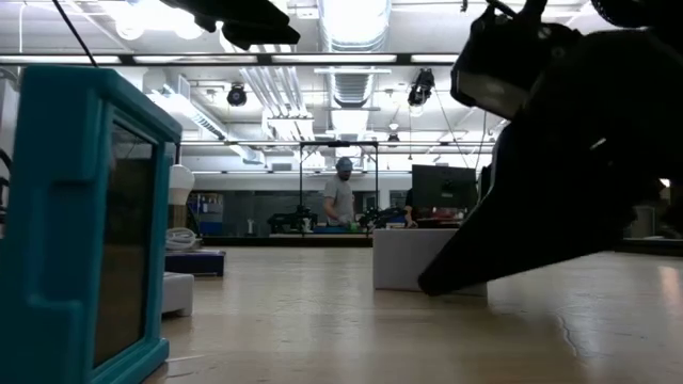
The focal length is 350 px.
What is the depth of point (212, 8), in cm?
30.5
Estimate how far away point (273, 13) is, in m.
0.315
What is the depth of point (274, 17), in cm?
31.6
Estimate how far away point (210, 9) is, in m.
0.305
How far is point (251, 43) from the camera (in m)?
0.391
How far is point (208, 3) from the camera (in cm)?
30.4
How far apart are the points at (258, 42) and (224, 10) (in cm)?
7.6
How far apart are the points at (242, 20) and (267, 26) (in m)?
0.022
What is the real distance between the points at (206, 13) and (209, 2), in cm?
1.0
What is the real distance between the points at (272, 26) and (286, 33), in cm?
5.7
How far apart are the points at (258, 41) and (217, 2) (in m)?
0.075
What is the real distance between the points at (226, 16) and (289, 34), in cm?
7.9
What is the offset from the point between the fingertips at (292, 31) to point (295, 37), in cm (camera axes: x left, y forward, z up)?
0.1, 2.5, 0.5
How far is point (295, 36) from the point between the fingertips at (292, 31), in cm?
2.5
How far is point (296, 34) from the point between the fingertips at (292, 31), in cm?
2.5
